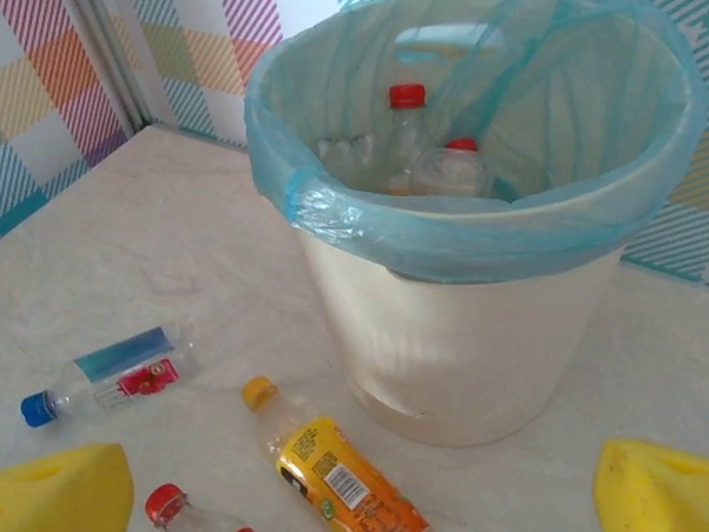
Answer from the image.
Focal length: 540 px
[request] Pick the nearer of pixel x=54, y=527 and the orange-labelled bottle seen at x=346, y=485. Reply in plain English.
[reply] Going with pixel x=54, y=527.
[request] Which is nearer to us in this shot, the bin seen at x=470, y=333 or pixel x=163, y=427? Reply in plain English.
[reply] The bin seen at x=470, y=333.
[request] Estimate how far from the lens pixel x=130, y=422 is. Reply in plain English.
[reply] It's roughly 53.0 centimeters from the lens.
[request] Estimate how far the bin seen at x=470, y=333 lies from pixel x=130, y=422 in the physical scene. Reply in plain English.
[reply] About 37.1 centimeters.
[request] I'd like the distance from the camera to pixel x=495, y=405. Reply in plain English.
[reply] I'd estimate 41.8 centimeters.
